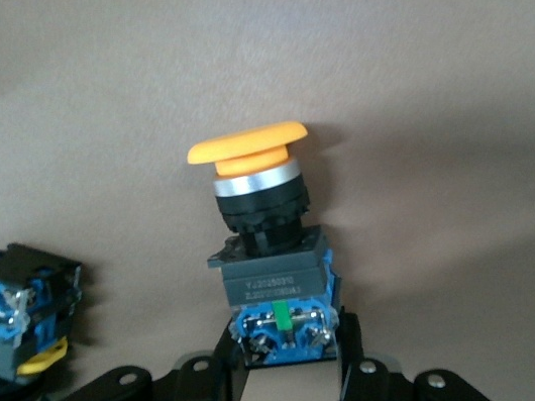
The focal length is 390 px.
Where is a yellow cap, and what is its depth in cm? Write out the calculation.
Location: (246, 152)
Edges: (244, 132), (253, 172)
Size in pixels = √((253 − 244)² + (172 − 132)²) = 41 px
True size ≈ 1.3 cm
Distance from the camera = focal length × true size / size in pixels = 390 × 1.3 / 41 = 12.4 cm
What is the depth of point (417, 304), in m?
0.152
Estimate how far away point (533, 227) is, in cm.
14.1
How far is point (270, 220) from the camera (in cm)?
12.4
